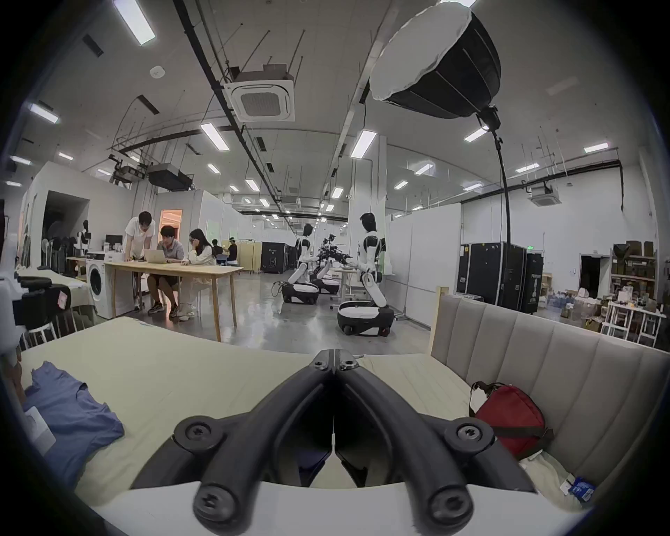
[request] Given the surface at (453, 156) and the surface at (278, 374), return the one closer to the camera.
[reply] The surface at (278, 374).
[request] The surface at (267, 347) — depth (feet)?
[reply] 6.1 feet.
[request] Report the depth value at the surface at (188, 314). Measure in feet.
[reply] 6.9 feet.
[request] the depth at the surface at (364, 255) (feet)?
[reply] 7.9 feet.
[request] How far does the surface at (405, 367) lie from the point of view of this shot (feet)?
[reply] 2.7 feet.
